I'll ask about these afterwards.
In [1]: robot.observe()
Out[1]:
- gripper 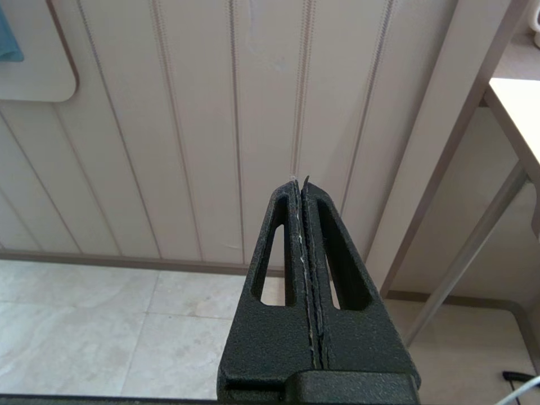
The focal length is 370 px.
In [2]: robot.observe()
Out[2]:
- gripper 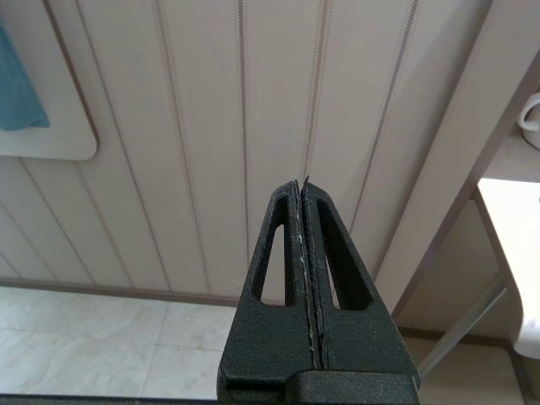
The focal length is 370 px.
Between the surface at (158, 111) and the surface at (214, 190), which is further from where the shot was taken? the surface at (214, 190)
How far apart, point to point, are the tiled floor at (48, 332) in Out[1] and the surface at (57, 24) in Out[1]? roughly 732mm
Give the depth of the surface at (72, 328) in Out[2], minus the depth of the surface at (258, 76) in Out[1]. 391mm
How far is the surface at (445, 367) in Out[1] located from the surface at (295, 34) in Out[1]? roughly 834mm
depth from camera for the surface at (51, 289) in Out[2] roughly 1095mm
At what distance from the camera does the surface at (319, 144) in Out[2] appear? roughly 667mm
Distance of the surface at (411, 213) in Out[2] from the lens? roughly 673mm
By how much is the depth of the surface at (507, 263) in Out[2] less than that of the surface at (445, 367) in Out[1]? 499mm
